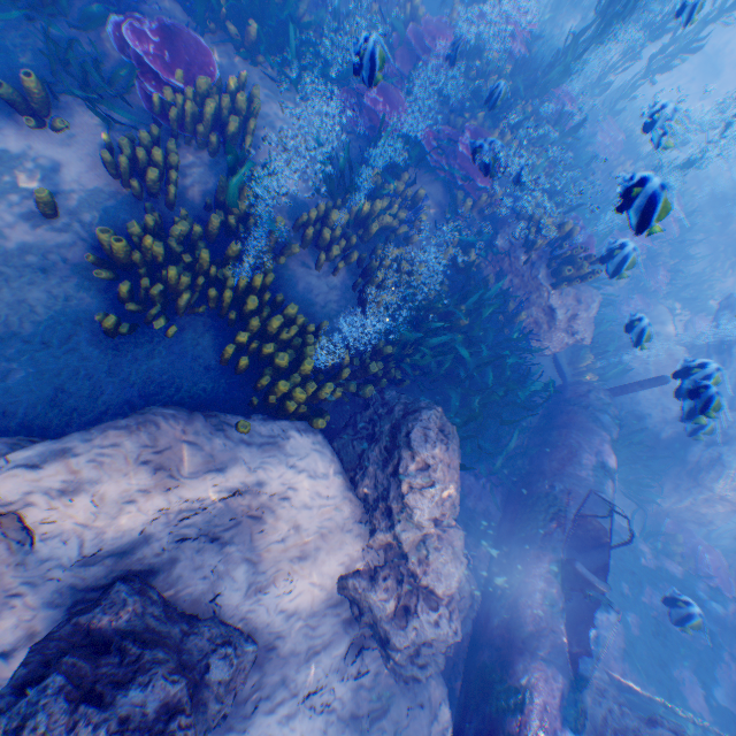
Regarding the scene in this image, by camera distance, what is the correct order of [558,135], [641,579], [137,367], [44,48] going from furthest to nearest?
[558,135], [641,579], [44,48], [137,367]

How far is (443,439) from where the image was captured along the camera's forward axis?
4449 mm

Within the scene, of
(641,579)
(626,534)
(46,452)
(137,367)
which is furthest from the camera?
(626,534)

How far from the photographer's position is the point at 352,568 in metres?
4.20

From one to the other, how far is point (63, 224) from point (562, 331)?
8541 mm

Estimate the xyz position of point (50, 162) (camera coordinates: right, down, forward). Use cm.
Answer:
(-385, -249, 446)

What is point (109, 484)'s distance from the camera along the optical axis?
10.3ft

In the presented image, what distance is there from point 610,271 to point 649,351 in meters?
5.53

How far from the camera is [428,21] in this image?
24.5ft

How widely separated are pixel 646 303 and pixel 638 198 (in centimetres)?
1130

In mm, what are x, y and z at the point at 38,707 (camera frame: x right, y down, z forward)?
(-2077, 2143, 2320)

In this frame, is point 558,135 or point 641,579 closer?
point 641,579

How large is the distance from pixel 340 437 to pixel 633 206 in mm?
4042

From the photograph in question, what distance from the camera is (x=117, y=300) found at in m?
4.41

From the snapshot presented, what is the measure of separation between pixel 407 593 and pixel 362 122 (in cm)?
785

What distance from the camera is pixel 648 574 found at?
6.64m

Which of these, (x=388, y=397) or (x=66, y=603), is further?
(x=388, y=397)

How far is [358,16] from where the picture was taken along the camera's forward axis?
8500 millimetres

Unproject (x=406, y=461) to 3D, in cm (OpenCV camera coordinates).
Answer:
(44, 108, 423)

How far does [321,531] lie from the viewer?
4.07 metres

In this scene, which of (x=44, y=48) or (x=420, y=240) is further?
(x=420, y=240)

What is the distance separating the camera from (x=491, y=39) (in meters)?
8.62

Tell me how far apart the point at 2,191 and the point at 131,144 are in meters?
1.49
